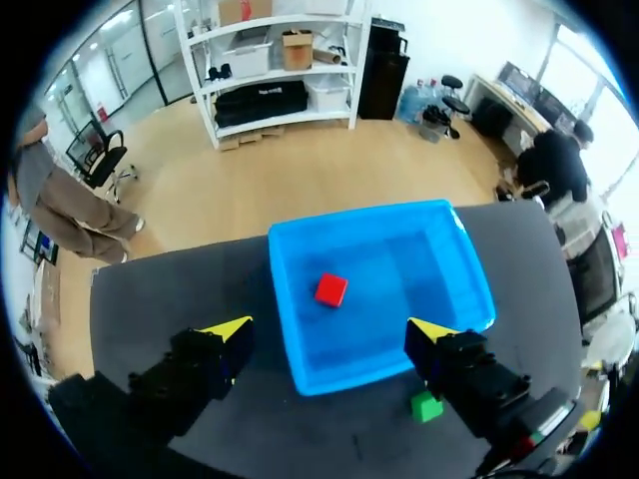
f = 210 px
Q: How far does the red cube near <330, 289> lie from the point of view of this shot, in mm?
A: Roughly 221 mm from the viewpoint.
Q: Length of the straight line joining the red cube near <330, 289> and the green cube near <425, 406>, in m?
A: Best guess: 0.184 m.
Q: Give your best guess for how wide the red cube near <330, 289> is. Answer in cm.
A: Roughly 3.0 cm.
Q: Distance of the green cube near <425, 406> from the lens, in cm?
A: It's roughly 16.8 cm from the lens.
